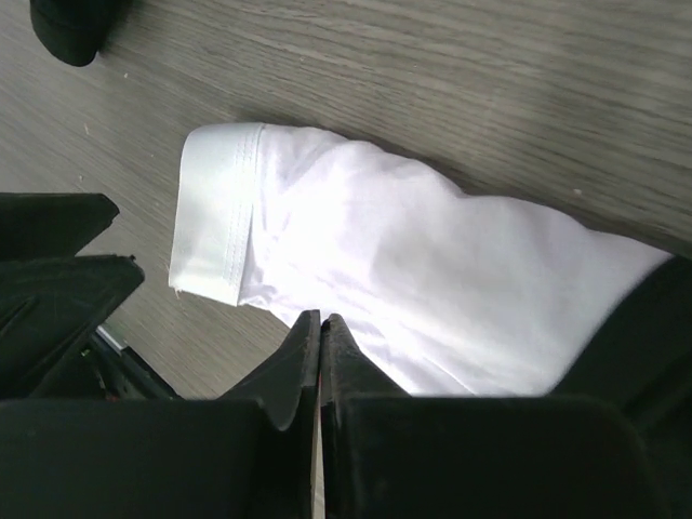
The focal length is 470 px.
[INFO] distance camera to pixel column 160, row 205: 27.9 centimetres
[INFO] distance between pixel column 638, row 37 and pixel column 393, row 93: 7.3 centimetres
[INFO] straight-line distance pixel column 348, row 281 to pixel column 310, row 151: 5.2 centimetres
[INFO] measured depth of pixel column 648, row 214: 13.1 centimetres
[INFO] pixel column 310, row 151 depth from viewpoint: 18.1 centimetres
